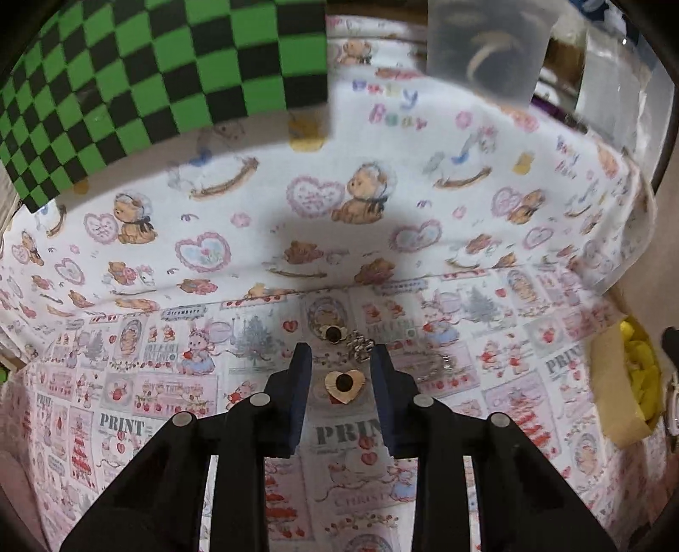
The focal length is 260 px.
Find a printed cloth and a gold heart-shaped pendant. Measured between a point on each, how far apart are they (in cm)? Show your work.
Printed cloth: pixel (416, 213), depth ≈ 14.5 cm
Gold heart-shaped pendant: pixel (343, 386), depth ≈ 15.3 cm
Difference in the image plane ≈ 11.3 cm
Depth difference = 15.3 - 14.5 = 0.8 cm
Straight-line distance = √(difference in the image plane² + depth difference²) = √(11.3² + 0.8²) = 11.3 cm
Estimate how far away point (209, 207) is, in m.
0.118
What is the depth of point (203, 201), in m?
0.114
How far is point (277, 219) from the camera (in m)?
0.132
